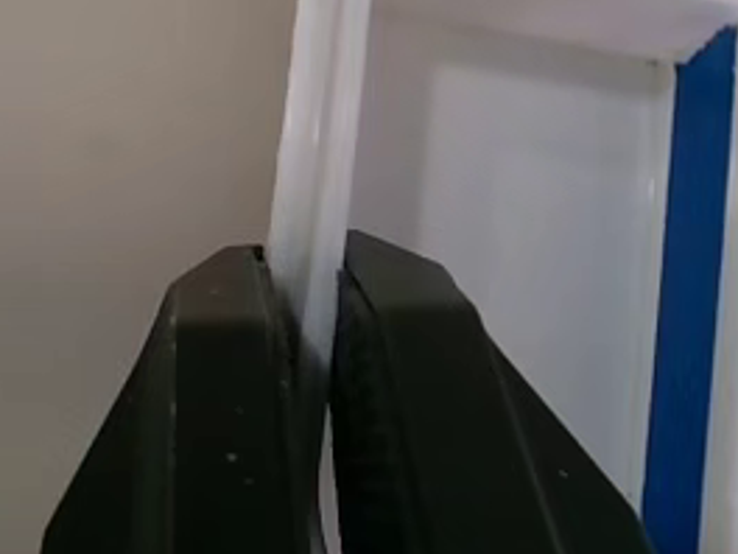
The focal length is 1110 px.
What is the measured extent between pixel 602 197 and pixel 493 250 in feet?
0.047

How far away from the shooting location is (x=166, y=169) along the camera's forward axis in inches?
4.67

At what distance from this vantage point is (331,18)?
10.2cm

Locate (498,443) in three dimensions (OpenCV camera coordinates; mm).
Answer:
(8, 10, 70)

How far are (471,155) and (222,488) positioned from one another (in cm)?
6.6

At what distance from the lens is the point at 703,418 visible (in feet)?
0.408

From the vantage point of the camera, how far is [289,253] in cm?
8.7

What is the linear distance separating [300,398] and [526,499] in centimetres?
2.2

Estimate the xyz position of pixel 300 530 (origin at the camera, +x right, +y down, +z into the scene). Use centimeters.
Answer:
(-0.4, 1.4, 6.3)

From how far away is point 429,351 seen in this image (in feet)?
0.247

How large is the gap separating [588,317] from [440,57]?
0.032 m

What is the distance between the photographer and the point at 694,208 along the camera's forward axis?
0.127 metres

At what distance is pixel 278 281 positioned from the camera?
86 mm

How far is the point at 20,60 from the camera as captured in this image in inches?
4.59

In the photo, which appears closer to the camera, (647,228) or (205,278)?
(205,278)

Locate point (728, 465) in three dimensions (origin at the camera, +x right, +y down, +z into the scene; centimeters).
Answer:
(3.7, 1.9, 12.4)

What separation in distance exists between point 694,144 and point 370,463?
7.1 cm

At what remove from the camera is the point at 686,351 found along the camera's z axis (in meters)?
0.125
